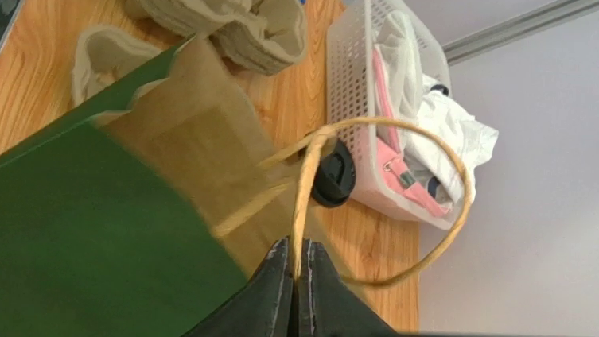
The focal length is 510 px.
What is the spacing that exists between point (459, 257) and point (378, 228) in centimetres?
17.2

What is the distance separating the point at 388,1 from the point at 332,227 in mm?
354

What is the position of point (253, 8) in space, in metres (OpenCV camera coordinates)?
(-0.053, -0.186, 0.607)

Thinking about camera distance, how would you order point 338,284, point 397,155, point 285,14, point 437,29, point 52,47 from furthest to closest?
point 437,29 > point 397,155 > point 285,14 > point 52,47 > point 338,284

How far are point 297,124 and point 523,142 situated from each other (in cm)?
42.6

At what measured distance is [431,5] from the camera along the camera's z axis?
1002mm

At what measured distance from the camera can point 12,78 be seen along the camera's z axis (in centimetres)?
41.1

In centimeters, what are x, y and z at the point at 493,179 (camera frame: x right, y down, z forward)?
(33.2, 1.9, 87.9)

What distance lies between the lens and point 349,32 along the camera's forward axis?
758 millimetres

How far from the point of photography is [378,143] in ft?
2.22

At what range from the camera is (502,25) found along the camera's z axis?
99.3 cm

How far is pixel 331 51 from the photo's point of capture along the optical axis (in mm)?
785

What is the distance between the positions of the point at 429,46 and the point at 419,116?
181 millimetres

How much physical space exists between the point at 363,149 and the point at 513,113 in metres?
0.40

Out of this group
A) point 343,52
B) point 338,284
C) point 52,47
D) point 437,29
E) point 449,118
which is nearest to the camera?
point 338,284

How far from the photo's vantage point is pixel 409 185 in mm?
672

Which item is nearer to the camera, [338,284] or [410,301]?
[338,284]

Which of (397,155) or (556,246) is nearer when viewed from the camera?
(397,155)

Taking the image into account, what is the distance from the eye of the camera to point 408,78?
2.273 feet

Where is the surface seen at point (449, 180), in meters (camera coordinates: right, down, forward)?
(0.222, 0.018, 0.764)

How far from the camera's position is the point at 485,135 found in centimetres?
81.3

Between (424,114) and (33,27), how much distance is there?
561mm
